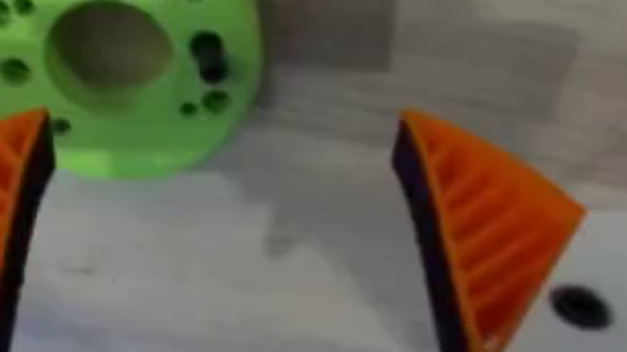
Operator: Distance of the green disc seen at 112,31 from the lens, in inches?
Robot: Maybe 8.7 inches.
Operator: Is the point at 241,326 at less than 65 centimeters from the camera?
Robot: yes
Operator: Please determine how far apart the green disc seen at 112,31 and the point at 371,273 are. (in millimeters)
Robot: roughly 135 millimeters
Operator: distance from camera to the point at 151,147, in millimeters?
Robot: Roughly 226 millimeters.
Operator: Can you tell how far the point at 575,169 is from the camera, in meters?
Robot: The depth is 0.272 meters.
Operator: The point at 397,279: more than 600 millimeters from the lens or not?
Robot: no
